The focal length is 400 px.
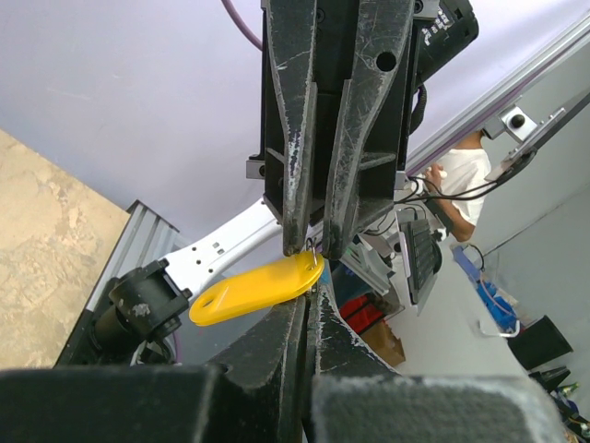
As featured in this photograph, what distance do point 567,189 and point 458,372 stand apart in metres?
1.560

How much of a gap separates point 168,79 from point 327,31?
559 millimetres

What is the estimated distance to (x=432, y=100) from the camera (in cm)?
67.6

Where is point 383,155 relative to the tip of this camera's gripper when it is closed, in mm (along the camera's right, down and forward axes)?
(35, -55, 29)

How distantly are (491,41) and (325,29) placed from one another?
590 millimetres

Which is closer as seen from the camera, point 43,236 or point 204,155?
point 43,236

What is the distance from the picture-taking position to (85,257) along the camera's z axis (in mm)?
625

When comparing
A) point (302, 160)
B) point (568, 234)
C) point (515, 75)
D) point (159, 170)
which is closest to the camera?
point (302, 160)

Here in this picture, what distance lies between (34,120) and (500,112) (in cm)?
78.9

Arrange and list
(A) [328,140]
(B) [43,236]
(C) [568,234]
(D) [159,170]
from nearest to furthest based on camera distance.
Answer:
1. (A) [328,140]
2. (B) [43,236]
3. (D) [159,170]
4. (C) [568,234]

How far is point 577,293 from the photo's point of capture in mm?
2368

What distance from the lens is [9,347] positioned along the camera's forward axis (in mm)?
470

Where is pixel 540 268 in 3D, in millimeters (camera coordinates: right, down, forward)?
(1738, 329, 2636)

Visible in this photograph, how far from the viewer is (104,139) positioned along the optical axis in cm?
71.6

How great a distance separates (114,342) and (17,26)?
1.567 ft

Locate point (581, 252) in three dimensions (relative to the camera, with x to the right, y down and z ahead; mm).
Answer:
(1938, 209, 2493)

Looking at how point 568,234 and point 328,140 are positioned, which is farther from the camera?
point 568,234

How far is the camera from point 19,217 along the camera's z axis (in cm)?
58.6

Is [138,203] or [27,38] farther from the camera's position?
[138,203]

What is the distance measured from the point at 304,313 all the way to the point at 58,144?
0.745 m

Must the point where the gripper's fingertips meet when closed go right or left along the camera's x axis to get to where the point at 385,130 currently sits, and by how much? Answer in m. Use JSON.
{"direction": "right", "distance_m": 0.035}

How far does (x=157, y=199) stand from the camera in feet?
2.592

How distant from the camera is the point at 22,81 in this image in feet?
2.144

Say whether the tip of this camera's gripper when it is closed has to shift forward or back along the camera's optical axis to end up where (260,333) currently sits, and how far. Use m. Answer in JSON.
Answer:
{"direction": "back", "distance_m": 0.054}

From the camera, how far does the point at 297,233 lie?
0.122m

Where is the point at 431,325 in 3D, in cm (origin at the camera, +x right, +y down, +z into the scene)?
(97.6, 73.8, 272.9)

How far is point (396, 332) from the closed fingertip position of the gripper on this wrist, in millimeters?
2965
